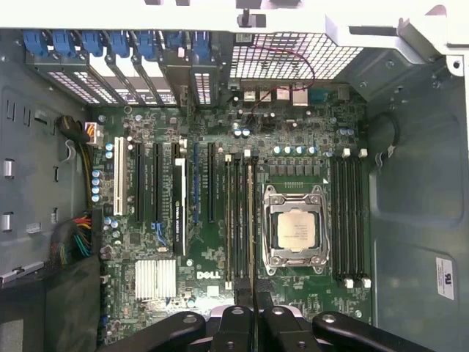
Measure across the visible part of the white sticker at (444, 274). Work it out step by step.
Physical span ≈ 3.1 cm
Edges: (444, 258), (446, 297)
Span in the image = √((446 - 444)² + (297 - 258)²) = 39 px
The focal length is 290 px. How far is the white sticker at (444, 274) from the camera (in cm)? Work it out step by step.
Depth = focal length · physical span / span in the image = 290 · 3.1 / 39 = 23.1 cm
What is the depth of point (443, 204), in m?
0.23
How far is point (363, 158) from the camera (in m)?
0.34
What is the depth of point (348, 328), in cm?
9.8
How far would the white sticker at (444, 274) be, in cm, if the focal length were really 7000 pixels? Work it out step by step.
Depth = focal length · physical span / span in the image = 7000 · 3.1 / 39 = 556.4 cm
